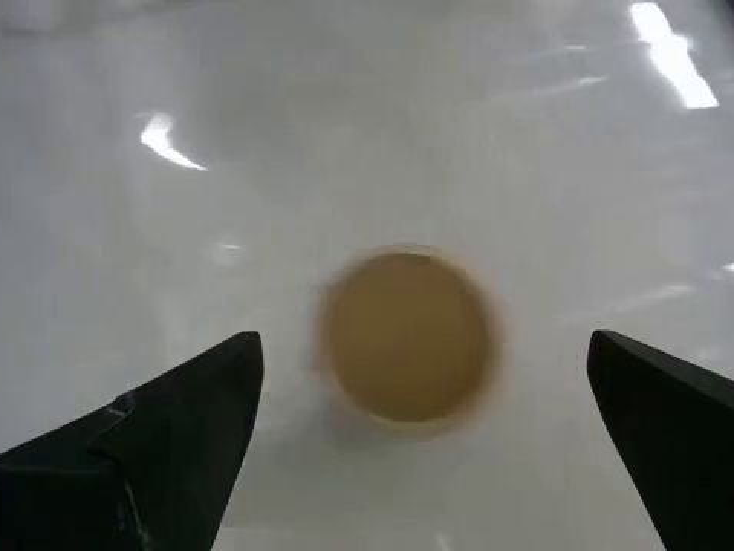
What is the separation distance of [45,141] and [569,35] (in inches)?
13.43

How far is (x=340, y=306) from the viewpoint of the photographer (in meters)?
0.153

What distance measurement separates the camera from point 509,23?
343 millimetres

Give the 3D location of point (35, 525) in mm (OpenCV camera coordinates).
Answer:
(-31, 24, 48)

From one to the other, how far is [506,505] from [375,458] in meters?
0.070

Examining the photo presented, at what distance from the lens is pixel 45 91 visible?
0.952ft

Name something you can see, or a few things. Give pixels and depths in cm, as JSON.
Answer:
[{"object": "tan lid", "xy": [407, 335], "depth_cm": 15.1}]

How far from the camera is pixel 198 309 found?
25.9 centimetres

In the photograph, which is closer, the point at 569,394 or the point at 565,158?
the point at 569,394

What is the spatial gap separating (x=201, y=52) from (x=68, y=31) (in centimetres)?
7.8

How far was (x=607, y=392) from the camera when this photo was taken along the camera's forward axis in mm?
98

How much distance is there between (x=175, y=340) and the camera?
0.253 m

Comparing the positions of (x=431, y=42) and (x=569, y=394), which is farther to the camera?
(x=431, y=42)

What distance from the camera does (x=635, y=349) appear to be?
92mm

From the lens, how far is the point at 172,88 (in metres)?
0.299

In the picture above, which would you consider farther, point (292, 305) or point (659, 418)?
point (292, 305)

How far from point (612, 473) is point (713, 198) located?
19.7 centimetres

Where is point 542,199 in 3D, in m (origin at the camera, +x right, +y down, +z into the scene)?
(0.108, -0.047, 0.302)
